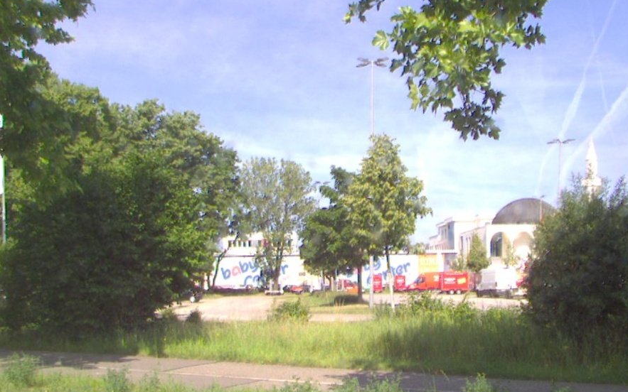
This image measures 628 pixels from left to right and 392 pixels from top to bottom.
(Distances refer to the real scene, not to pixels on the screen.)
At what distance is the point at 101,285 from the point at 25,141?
17.2 ft

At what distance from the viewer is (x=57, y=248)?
18.2 metres

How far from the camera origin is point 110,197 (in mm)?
18696

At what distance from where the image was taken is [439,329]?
1468cm

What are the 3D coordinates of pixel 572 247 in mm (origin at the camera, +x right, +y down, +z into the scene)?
(4930, 953, 13282)

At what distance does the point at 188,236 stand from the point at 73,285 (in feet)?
11.2

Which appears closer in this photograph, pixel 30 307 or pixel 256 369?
pixel 256 369

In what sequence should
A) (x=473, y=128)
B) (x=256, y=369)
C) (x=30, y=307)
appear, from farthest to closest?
(x=30, y=307), (x=256, y=369), (x=473, y=128)

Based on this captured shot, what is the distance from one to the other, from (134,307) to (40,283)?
397 centimetres

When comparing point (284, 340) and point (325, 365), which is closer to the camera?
point (325, 365)

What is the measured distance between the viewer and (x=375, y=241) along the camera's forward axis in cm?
2304

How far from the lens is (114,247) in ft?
61.0

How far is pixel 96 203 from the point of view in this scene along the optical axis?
60.5ft

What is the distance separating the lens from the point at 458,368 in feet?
40.4

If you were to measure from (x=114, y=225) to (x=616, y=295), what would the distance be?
40.7 ft

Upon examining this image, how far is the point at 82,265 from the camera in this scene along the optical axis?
18057 mm

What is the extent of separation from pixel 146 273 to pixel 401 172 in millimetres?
9257

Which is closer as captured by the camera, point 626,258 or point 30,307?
point 626,258

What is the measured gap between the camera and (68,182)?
1478 centimetres

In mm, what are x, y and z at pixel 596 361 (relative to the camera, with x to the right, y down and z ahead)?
(5030, 2830, 12139)

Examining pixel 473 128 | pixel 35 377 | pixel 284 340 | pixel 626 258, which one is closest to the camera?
pixel 473 128

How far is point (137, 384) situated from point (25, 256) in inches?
448

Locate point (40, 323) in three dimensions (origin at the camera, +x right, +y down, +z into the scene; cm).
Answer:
(-810, 363, 2039)
